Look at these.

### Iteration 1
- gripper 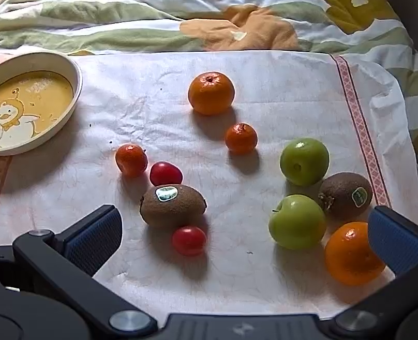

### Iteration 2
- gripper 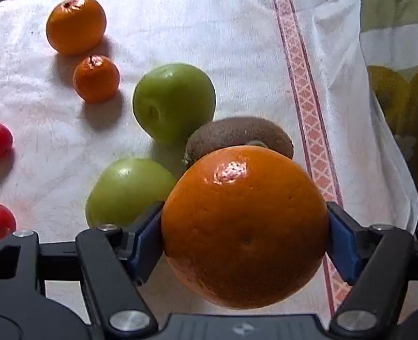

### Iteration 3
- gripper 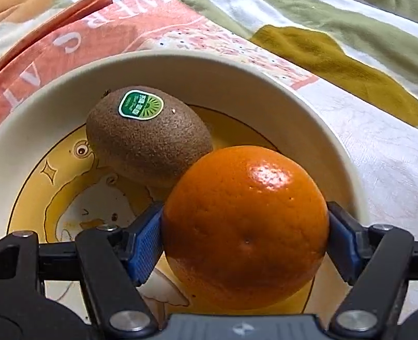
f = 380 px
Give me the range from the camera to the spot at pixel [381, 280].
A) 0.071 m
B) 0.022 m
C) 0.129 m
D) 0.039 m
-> A)
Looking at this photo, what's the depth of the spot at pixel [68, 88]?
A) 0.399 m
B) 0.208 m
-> B)
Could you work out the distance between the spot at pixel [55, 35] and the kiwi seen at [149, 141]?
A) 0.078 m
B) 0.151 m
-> B)
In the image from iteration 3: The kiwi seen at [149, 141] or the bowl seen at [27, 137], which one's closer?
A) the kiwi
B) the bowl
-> A)
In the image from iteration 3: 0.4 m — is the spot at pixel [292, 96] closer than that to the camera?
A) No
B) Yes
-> B)
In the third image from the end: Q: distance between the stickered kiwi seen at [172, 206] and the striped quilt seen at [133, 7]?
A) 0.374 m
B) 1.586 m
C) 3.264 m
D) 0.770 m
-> D)
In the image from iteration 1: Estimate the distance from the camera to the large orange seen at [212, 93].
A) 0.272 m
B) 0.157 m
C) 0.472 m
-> C)
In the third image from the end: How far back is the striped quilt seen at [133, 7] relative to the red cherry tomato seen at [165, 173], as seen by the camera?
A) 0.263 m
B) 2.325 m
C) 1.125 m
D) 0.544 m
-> D)
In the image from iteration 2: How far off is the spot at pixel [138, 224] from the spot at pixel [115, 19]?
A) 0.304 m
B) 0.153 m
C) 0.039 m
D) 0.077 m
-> A)
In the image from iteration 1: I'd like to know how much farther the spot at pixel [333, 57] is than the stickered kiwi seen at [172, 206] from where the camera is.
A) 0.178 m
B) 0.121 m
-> A)
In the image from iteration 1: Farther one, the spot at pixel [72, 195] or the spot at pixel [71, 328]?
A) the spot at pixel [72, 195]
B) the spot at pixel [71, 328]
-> A)
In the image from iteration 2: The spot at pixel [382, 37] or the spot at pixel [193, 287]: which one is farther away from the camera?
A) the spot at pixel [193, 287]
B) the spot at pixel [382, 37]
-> B)
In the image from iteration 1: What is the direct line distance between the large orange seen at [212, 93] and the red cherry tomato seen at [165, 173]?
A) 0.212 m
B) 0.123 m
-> B)
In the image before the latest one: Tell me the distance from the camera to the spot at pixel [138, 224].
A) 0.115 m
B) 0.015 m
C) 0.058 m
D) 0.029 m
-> A)
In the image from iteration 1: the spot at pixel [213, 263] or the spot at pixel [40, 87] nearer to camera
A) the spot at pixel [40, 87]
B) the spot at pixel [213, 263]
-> B)
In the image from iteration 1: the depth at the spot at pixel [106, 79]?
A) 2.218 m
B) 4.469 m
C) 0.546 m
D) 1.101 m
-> C)
